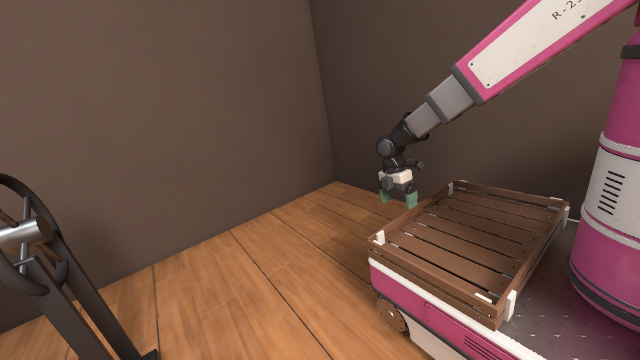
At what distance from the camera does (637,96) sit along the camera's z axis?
0.343 meters

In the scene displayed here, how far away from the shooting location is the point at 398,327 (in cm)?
71.3

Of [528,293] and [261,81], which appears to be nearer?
[528,293]

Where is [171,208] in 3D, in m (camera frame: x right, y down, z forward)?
(-0.803, 0.154, 1.286)

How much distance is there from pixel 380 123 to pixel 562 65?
764 mm

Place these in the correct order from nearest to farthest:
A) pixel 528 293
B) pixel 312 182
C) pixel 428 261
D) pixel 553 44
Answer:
pixel 553 44 < pixel 528 293 < pixel 428 261 < pixel 312 182

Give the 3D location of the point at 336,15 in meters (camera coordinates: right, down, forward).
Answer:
(0.095, -0.952, 1.375)

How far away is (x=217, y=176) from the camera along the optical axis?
1394mm

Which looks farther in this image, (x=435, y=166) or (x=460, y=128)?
(x=435, y=166)

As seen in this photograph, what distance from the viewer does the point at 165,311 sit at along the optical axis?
967 mm

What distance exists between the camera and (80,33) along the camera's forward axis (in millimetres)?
965

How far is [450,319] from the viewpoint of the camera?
51.6 cm

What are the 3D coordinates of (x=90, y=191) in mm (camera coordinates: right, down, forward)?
(-1042, 52, 1079)

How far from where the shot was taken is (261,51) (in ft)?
4.593

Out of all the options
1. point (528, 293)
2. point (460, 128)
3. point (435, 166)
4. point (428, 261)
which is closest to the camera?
point (528, 293)

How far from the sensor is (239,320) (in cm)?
86.8

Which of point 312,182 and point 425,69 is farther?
point 312,182

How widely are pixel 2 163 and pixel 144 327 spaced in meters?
0.834

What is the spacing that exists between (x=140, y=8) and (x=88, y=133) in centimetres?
59.8

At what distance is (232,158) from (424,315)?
4.058 ft

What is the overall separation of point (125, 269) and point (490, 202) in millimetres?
1682

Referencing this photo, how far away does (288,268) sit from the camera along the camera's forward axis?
108.1 centimetres

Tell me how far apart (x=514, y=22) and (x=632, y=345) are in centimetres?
58.2
